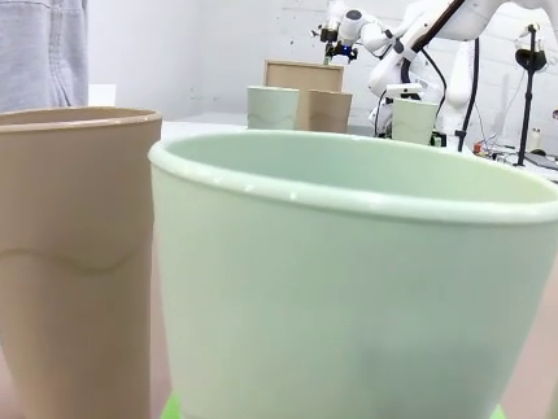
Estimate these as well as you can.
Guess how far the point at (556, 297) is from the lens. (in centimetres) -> 42.6
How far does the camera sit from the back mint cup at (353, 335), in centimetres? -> 6.0
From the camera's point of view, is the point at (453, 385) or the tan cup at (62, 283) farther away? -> tan cup at (62, 283)
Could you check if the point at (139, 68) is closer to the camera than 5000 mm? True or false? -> True
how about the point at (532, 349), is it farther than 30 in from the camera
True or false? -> False
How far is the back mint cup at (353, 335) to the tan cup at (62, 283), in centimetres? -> 13.4
